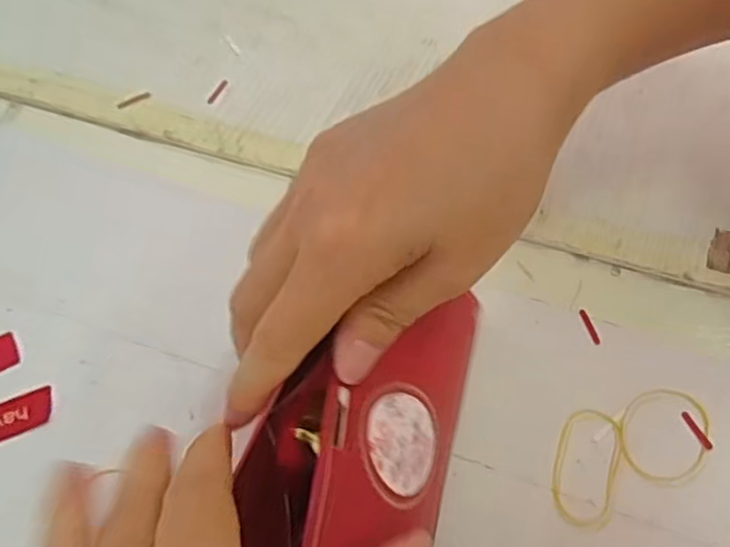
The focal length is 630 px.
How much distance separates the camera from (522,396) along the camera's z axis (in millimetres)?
272

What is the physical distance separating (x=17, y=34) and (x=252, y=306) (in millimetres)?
328

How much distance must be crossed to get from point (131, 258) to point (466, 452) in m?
0.194

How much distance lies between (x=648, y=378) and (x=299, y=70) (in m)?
0.269

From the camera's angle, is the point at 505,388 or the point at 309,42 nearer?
the point at 505,388

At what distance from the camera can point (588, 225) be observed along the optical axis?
1.005 feet

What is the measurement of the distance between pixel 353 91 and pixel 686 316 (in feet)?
0.738

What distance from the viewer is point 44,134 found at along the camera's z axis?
1.303 ft

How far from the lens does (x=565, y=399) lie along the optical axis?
0.877ft

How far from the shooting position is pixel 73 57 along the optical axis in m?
0.425

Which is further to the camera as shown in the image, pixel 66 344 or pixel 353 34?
pixel 353 34

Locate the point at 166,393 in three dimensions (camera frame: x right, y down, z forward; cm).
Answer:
(-8.3, 5.4, 30.1)

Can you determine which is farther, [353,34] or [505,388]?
[353,34]

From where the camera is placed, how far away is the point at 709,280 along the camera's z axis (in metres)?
0.281

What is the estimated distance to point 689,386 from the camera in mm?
257

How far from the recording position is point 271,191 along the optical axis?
13.75 inches

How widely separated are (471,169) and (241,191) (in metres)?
0.202

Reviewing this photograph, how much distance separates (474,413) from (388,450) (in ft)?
0.248

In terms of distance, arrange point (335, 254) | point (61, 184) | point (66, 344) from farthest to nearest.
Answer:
1. point (61, 184)
2. point (66, 344)
3. point (335, 254)

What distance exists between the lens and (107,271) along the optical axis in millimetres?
344

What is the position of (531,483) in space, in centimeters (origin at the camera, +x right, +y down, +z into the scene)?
(7.0, 8.8, 25.1)

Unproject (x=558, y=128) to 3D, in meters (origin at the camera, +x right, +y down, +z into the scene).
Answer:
(0.060, -0.044, 0.187)

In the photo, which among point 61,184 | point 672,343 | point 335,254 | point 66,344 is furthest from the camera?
point 61,184
